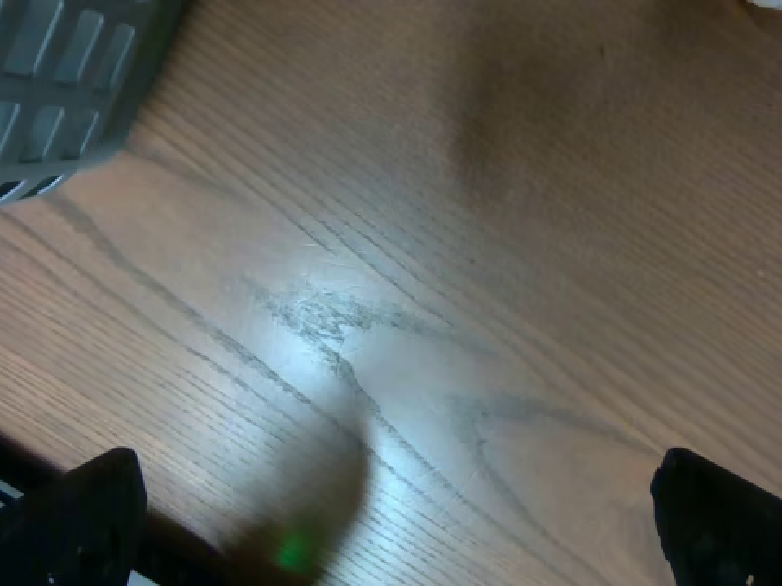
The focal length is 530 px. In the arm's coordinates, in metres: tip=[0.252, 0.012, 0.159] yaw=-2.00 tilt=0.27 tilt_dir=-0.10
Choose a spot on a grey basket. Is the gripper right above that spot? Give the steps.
Grey basket: pixel (10, 78)
Going straight down, the gripper lands at: (423, 295)
Offset right in the picture: about -0.122 m
Offset up in the picture: about 0.083 m
Picture right, in the arm's axes = (cos(yaw), sin(yaw)) = (cos(-2.00), sin(-2.00)) = (-0.416, -0.909)
Picture up, in the arm's axes = (-sin(yaw), cos(yaw)) = (0.909, -0.416)
Move = offset right * picture right + offset up * picture up = -0.122 * (-0.416, -0.909) + 0.083 * (0.909, -0.416) = (0.126, 0.076) m
Target = tip + move = (0.252, 0.012) + (0.126, 0.076) = (0.378, 0.088) m
Distance to move = sqrt(0.126^2 + 0.076^2) = 0.147 m
Lined up (within 0.02 m)? 0.147 >= 0.02, so no
